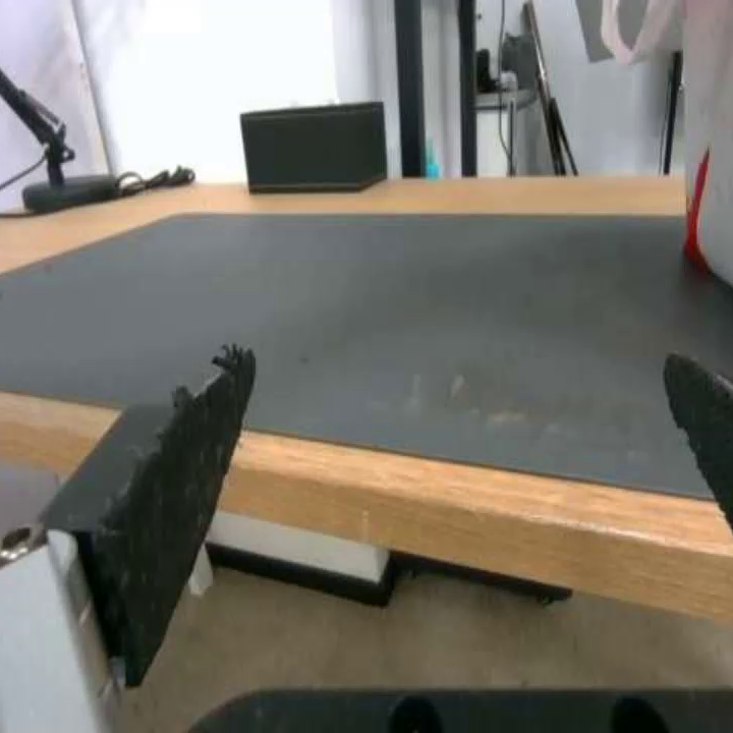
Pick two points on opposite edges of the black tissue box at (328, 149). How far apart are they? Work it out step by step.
Real size ≈ 22.8 cm
Endpoints: (244, 155), (385, 145)
Apparent size = √((385 − 244)² + (155 − 145)²) = 141 px
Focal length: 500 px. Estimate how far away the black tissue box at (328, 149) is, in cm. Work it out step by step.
Distance = focal length × real size ÷ apparent size = 500 × 22.8 ÷ 141 = 80.9 cm
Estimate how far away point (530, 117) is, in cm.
241.8
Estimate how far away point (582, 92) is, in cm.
282.8
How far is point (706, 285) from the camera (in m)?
0.354
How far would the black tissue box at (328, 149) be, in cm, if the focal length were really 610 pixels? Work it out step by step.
Distance = focal length × real size ÷ apparent size = 610 × 22.8 ÷ 141 = 98.6 cm
